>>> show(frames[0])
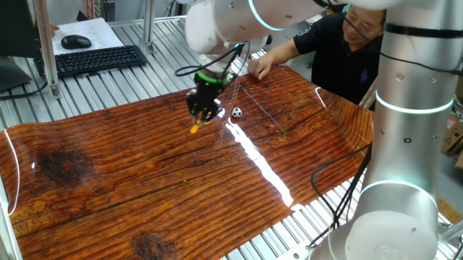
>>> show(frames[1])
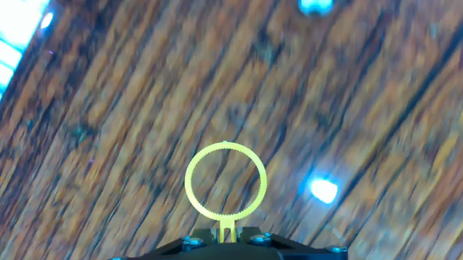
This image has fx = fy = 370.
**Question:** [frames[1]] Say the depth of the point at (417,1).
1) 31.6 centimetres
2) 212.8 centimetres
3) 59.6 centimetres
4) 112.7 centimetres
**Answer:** 1)

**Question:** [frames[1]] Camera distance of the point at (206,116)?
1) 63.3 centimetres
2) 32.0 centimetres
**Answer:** 2)

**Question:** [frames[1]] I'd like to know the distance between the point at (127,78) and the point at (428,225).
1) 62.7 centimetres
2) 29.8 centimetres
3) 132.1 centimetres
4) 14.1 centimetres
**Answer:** 2)

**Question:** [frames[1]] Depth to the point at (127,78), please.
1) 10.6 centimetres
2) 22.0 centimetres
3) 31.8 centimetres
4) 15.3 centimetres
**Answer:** 3)

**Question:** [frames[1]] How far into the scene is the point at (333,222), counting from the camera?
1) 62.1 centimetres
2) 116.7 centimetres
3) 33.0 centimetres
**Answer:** 3)

